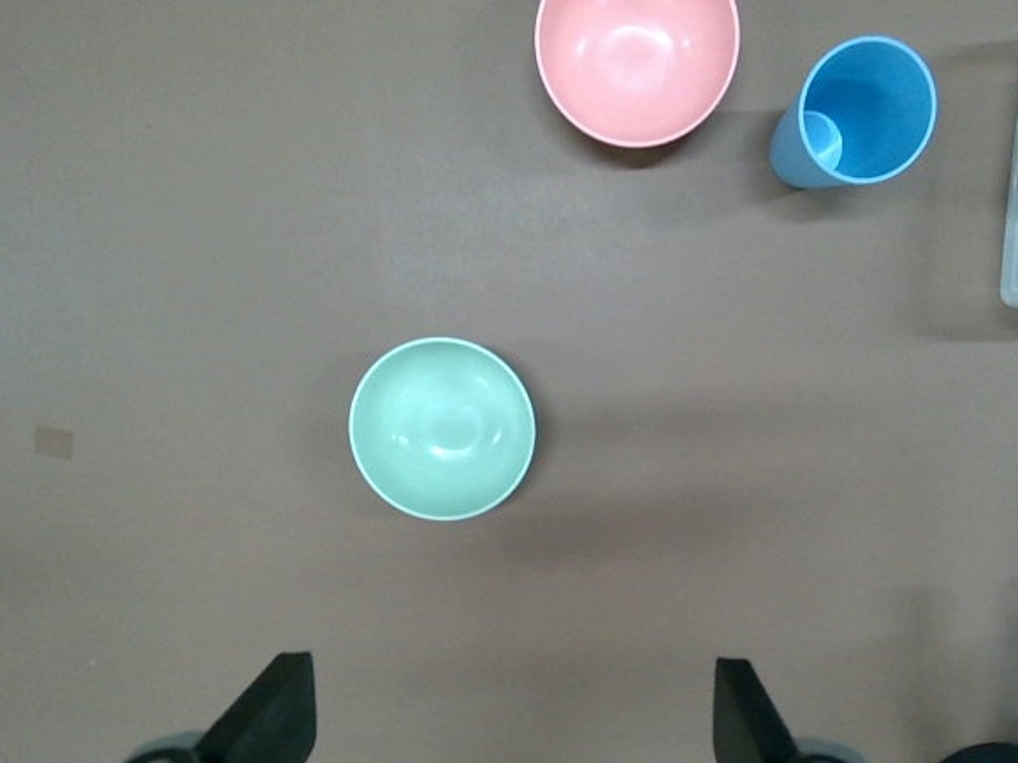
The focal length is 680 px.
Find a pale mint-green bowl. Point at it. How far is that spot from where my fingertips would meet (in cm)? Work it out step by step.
Where the fingertips would meet: pixel (520, 672), depth ≈ 16.4 cm
Pale mint-green bowl: pixel (442, 414), depth ≈ 53.9 cm
Forward = object depth − fingertip depth = 53.9 − 16.4 = 37.5 cm
Right of the fingertips ≈ -8.7 cm
Down from the fingertips ≈ -6.8 cm
Total distance = √(forward² + right² + down²) = √(37.5² + (-8.7)² + (-6.8)²) = 39.1 cm
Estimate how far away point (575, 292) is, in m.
0.527
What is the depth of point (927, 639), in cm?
57.9
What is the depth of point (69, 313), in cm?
52.7
